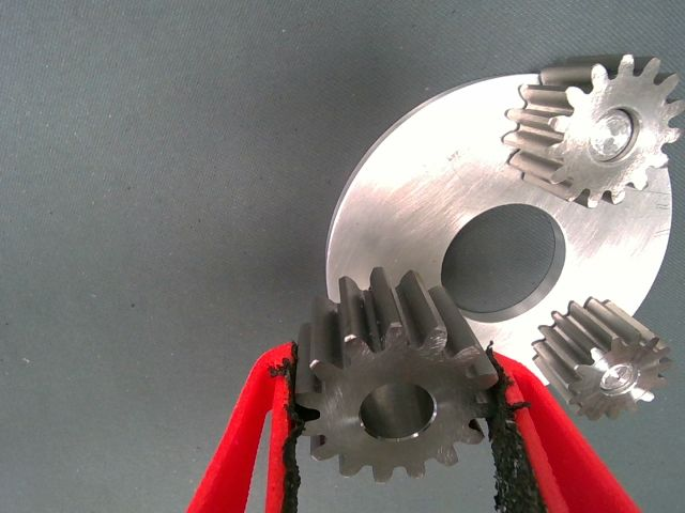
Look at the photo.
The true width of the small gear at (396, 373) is 37 millimeters.
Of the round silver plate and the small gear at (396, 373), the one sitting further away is the round silver plate.
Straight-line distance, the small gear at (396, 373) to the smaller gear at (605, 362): 107 millimeters.
